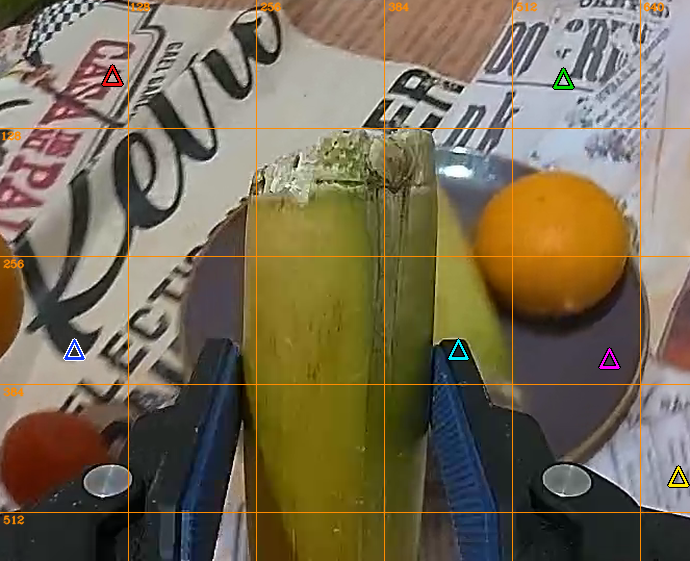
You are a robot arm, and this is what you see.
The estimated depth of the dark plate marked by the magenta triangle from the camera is 23.7 cm.
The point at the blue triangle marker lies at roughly 29.7 cm from the camera.
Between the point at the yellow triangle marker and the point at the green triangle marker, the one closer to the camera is the point at the yellow triangle marker.
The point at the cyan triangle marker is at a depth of 11.5 cm.
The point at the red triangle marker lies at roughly 43.2 cm from the camera.
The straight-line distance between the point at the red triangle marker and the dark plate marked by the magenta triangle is 38.1 cm.
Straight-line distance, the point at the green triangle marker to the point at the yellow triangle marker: 24.3 cm.
